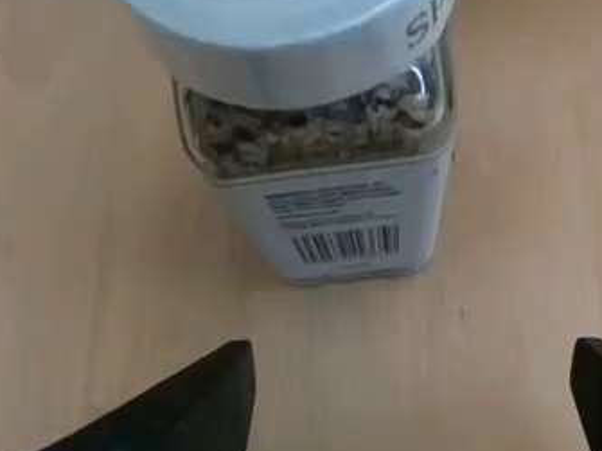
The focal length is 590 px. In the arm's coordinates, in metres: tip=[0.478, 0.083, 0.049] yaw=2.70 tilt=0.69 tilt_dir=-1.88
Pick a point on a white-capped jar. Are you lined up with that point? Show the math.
White-capped jar: pixel (295, 29)
Where the gripper would land if lowered straight down: (421, 400)
Offset right in the image ≈ -0.011 m
Offset up in the image ≈ 0.027 m
Image right, in the arm's axes = (cos(yaw), sin(yaw)) = (cos(2.70), sin(2.70)) = (-0.904, 0.427)
Image up, in the arm's axes = (-sin(yaw), cos(yaw)) = (-0.427, -0.904)
Move = offset right * image right + offset up * image up = -0.011 * (-0.904, 0.427) + 0.027 * (-0.427, -0.904) = (-0.002, -0.029) m
Target = tip + move = (0.478, 0.083) + (-0.002, -0.029) = (0.476, 0.054) m
Length of the move = sqrt((-0.002)^2 + (-0.029)^2) = 0.029 m
Lined up (within 0.02 m)? 0.029 >= 0.02, so no
